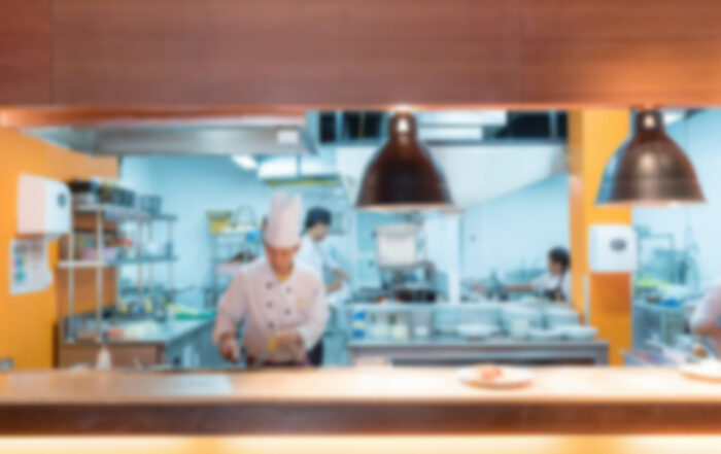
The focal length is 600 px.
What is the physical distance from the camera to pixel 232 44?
79.4 inches

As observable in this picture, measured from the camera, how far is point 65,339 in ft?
14.5

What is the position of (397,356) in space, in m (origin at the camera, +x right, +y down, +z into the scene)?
(0.26, 0.92, 4.21)

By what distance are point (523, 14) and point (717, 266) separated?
560 cm

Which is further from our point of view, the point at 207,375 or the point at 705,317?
the point at 705,317

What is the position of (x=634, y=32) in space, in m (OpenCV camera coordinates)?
(0.94, -0.67, 2.04)

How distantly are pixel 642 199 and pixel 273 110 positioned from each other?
1450 millimetres

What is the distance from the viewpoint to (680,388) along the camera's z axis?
2.02 metres

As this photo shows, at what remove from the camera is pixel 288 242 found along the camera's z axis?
341 cm

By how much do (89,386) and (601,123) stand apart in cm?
418

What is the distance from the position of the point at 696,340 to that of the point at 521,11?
10.4ft

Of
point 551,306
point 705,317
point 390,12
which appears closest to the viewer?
point 390,12

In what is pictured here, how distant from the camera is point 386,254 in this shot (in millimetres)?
4742

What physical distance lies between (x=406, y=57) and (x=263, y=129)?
2.16 meters

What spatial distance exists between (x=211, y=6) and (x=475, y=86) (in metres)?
0.94

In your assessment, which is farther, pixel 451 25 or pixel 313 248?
pixel 313 248

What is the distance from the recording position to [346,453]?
6.97ft

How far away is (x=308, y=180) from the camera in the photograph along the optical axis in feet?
26.7

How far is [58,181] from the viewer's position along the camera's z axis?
4.27 metres

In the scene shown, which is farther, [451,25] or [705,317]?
[705,317]

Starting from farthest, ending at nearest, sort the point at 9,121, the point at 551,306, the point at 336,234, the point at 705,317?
the point at 336,234, the point at 551,306, the point at 705,317, the point at 9,121

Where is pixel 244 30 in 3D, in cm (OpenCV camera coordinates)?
(-39, -66, 202)

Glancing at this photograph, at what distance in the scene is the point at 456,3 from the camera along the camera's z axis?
2.03 m
